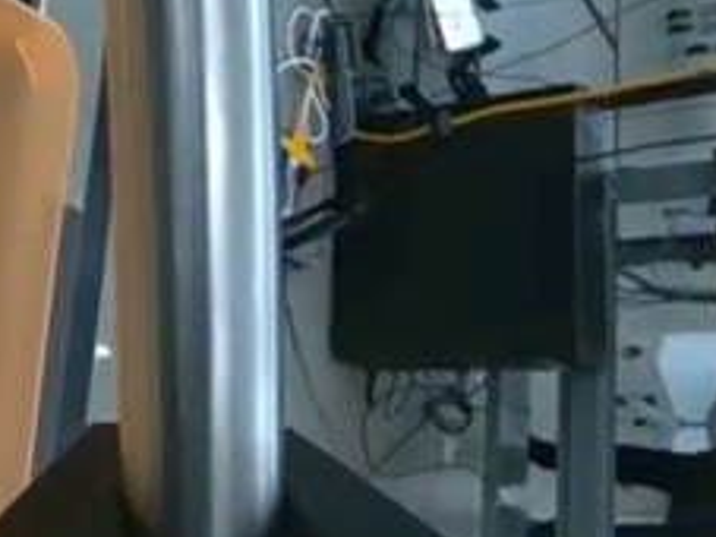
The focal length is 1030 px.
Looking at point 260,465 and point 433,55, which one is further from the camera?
point 433,55

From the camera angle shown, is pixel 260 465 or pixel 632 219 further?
pixel 632 219

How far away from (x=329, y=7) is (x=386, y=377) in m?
0.958

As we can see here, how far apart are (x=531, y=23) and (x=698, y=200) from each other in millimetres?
1105

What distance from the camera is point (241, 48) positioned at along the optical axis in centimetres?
8.5

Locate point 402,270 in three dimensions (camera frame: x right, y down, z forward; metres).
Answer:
(0.090, 0.005, 2.473)

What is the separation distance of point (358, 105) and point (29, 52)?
237.6 centimetres

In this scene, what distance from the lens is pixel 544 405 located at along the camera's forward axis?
3.077 m

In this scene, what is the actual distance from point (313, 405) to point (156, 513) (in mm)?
2363

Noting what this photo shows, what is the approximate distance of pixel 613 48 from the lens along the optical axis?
170.64 inches

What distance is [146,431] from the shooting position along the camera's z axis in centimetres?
8.1

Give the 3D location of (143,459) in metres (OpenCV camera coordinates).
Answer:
(-0.017, 0.015, 0.081)

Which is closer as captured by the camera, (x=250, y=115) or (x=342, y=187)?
(x=250, y=115)

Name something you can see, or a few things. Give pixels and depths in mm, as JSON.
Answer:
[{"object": "silver shaft", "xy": [181, 131], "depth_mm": 83}]

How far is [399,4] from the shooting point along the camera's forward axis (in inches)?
113.36

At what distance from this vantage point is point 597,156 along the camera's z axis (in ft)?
8.015

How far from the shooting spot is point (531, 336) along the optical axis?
91.91 inches

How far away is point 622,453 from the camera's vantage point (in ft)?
8.879
